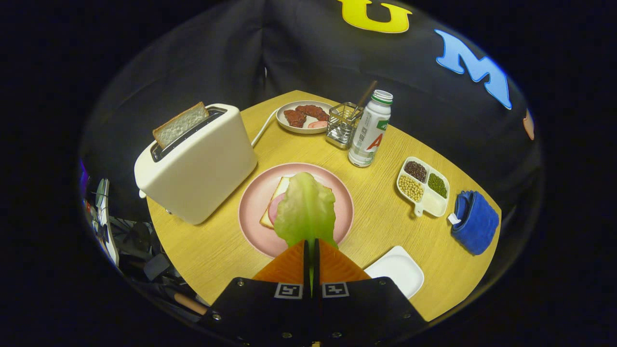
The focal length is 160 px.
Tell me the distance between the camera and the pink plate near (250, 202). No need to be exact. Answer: Its depth is about 28 centimeters.
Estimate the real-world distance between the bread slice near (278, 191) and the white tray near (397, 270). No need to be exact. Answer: Best guess: 28 centimeters.
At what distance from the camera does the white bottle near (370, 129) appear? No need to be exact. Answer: 27 centimeters.
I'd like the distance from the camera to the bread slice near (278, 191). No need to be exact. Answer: Somewhere near 29 centimeters.
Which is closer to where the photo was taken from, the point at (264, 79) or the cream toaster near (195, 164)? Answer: That would be the cream toaster near (195, 164).
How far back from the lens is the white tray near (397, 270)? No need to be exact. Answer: Looks like 21 centimeters.
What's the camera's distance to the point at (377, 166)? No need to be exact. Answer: It's 37 centimeters away.
